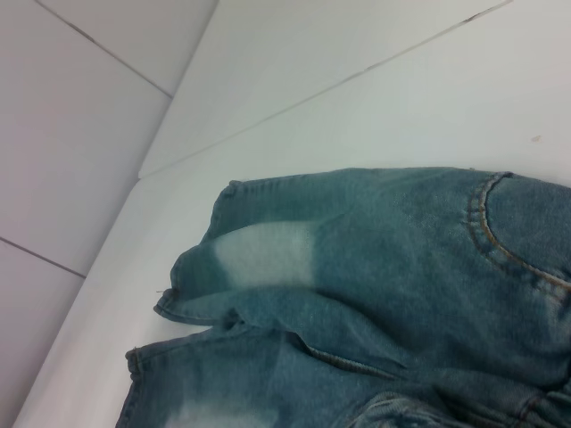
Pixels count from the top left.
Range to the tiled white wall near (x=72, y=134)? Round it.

92 centimetres.

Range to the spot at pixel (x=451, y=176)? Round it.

31 centimetres.

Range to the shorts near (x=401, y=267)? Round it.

32 centimetres.

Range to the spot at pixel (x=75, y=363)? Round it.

74 centimetres.

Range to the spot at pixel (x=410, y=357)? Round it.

30 centimetres.

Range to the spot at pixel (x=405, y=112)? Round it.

45 centimetres.

